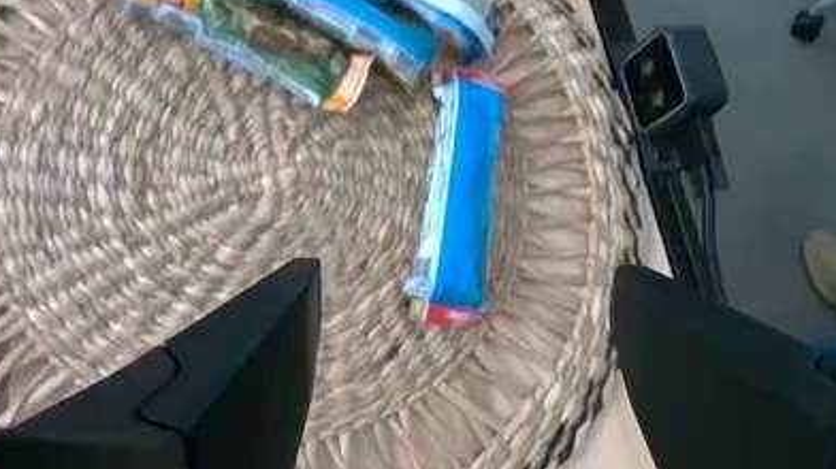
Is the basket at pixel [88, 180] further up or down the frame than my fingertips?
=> up
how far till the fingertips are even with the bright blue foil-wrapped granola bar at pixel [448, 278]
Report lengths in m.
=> around 0.185 m
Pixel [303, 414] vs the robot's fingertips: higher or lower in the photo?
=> lower
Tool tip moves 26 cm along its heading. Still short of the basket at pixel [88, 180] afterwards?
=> nope
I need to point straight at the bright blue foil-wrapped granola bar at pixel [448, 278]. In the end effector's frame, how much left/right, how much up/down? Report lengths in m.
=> right by 0.003 m / down by 0.095 m
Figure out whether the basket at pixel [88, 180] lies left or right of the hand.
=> left
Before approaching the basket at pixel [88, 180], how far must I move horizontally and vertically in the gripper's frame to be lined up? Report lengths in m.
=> left by 0.162 m / down by 0.053 m
